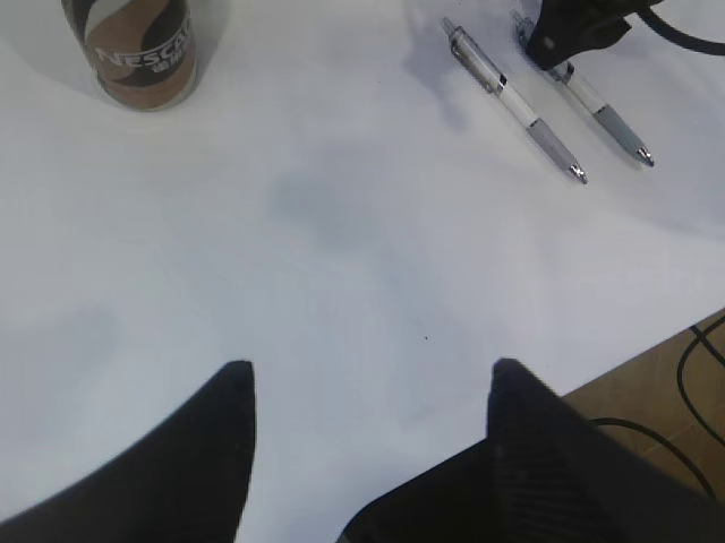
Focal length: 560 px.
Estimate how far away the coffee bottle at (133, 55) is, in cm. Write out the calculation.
Real span: about 5.6 cm
Endpoints: (85, 55), (196, 55)
Span in the image = 196 - 85 = 111 px
Distance = focal length * real span / span in the image = 560 * 5.6 / 111 = 28.3 cm
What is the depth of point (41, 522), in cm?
6.4
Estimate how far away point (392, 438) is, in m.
0.327
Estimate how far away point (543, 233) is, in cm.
37.4
